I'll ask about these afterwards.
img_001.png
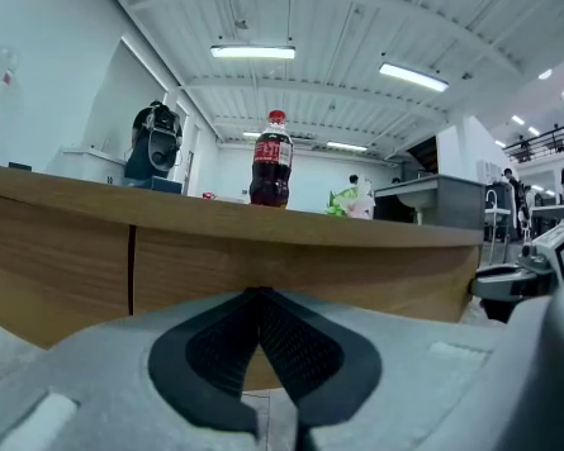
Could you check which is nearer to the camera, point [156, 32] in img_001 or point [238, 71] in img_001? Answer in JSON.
{"result": "point [156, 32] in img_001"}
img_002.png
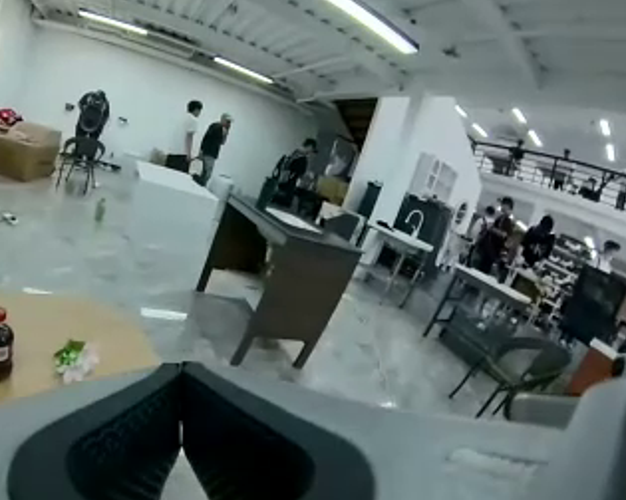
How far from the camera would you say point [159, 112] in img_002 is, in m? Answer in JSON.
{"result_m": 4.14}
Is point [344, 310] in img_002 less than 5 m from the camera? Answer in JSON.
{"result": true}
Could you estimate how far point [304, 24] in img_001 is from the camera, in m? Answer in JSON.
{"result_m": 1.67}
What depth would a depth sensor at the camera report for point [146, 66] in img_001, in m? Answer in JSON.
{"result_m": 1.95}
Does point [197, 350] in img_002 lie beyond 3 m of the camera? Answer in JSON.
{"result": false}
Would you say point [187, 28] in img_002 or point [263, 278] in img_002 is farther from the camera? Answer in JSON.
{"result": "point [187, 28] in img_002"}
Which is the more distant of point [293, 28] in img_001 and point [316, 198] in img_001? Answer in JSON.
{"result": "point [316, 198] in img_001"}
